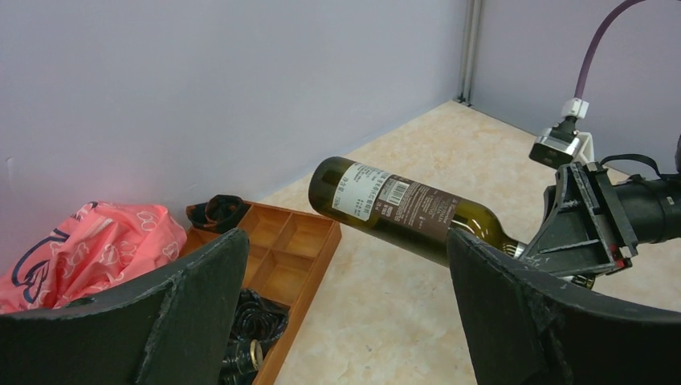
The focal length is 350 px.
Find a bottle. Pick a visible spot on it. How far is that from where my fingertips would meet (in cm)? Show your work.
Where the fingertips would meet: pixel (346, 237), depth ≈ 14.9 cm
Bottle: pixel (393, 208), depth ≈ 35.2 cm
Ahead = object depth - fingertip depth = 35.2 - 14.9 = 20.3 cm
Right of the fingertips ≈ 4.8 cm
Down from the fingertips ≈ -0.3 cm
Total distance = sqrt(ahead^2 + right^2 + down^2) = sqrt(20.3^2 + 4.8^2 + (-0.3)^2) = 20.9 cm
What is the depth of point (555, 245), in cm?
31.5
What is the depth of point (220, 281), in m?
0.116
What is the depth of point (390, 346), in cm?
47.9
